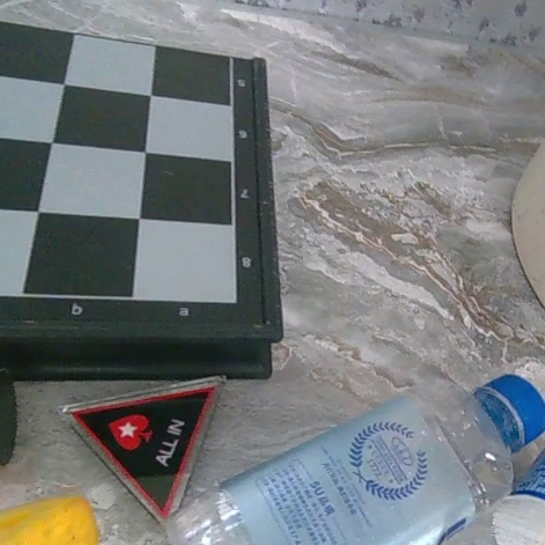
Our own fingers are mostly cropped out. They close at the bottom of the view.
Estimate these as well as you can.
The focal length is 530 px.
The TCP must translate sideways to align with the blue-capped bottle at x=345, y=514, by 0.4 cm to the left.
